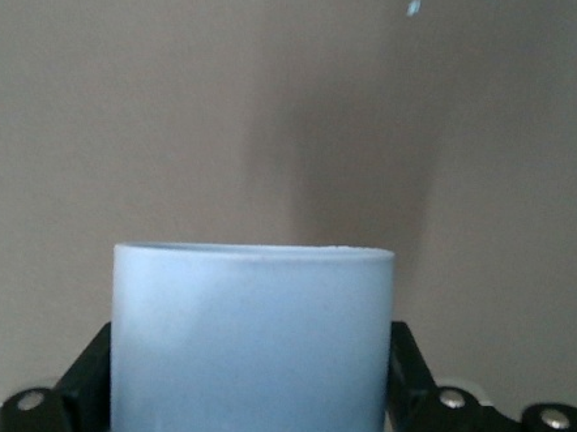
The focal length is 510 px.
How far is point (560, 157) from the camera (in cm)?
28.4
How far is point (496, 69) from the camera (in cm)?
28.1
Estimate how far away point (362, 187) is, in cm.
28.1
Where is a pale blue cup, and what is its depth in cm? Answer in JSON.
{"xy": [251, 366], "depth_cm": 11.2}
